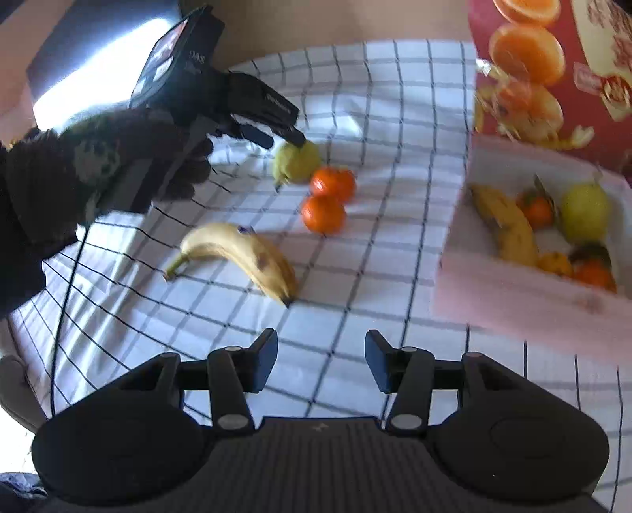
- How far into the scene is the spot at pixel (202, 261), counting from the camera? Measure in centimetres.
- Close to 30.0 centimetres.
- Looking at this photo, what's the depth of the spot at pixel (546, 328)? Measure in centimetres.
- That's 14.8 centimetres.
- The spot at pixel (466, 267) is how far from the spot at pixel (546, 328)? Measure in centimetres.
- Looks like 7.5 centimetres.
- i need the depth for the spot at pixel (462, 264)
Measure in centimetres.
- 15.8 centimetres or so.
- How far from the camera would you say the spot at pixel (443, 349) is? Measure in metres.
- Around 0.183 metres.
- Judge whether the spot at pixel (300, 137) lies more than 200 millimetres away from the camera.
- yes
